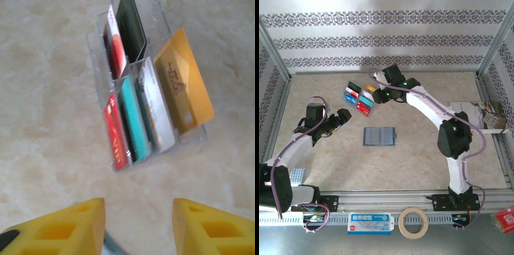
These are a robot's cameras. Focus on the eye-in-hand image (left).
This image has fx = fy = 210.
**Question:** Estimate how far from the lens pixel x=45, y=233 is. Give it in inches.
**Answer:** 2.7 in

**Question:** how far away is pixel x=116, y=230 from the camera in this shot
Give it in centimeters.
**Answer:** 24.8 cm

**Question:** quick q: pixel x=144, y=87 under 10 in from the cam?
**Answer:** yep

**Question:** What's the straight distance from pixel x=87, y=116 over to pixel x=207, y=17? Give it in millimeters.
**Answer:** 227 mm

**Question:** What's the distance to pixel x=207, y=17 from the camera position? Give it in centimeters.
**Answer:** 30.1 cm

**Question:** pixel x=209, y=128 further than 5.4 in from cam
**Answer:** yep

